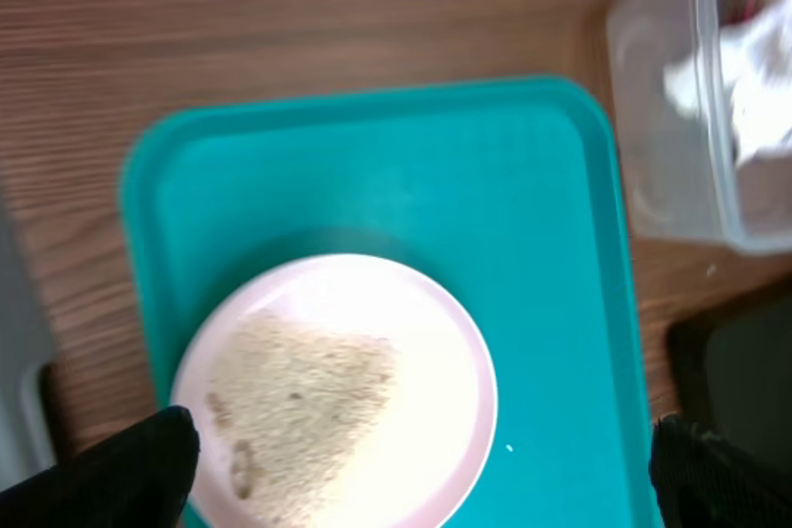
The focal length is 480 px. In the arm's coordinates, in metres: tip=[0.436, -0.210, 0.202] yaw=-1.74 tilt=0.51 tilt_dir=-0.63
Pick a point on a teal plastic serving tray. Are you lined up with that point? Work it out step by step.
Teal plastic serving tray: pixel (446, 178)
Spot straight below the gripper: (345, 318)
Error right in the picture ≈ 0.063 m
Error up in the picture ≈ 0.088 m
Picture right, in the arm's axes = (cos(yaw), sin(yaw)) = (cos(-1.74), sin(-1.74)) = (-0.168, -0.986)
Picture up, in the arm's axes = (-sin(yaw), cos(yaw)) = (0.986, -0.168)
Move = error right * picture right + error up * picture up = 0.063 * (-0.168, -0.986) + 0.088 * (0.986, -0.168) = (0.076, -0.077) m
Target = tip + move = (0.436, -0.210) + (0.076, -0.077) = (0.512, -0.287) m
Distance to move = sqrt(0.076^2 + (-0.077)^2) = 0.108 m
Lined up (within 0.02 m)? 0.108 >= 0.02, so no
